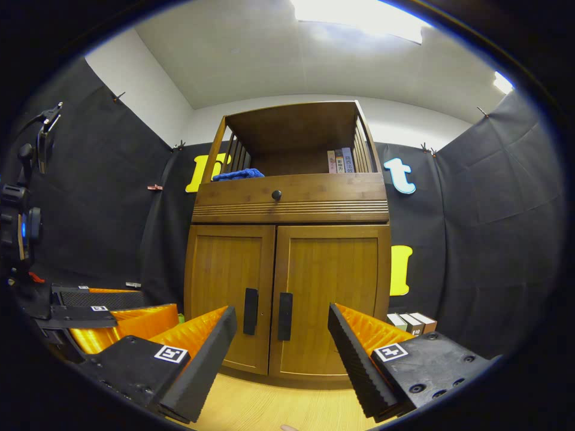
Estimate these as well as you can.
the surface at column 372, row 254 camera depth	404 mm
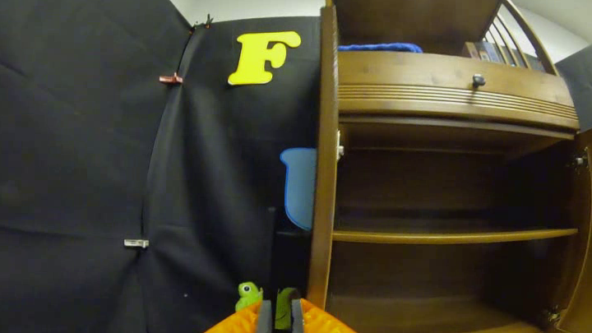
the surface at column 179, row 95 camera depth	1000 mm
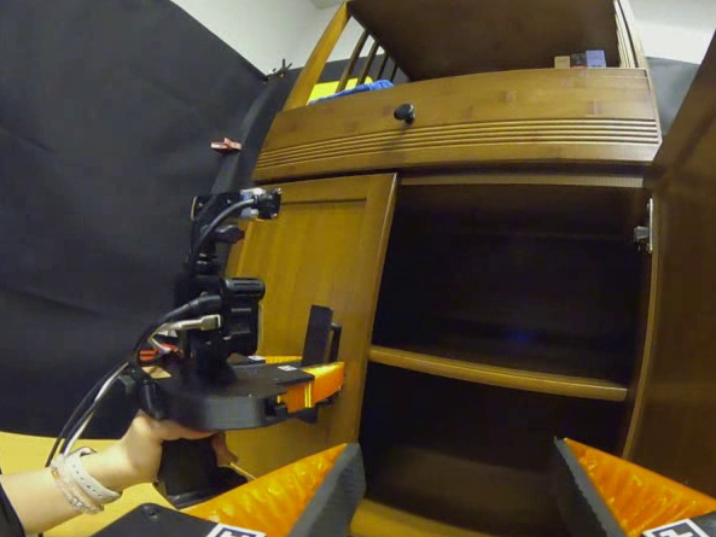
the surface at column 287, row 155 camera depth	549 mm
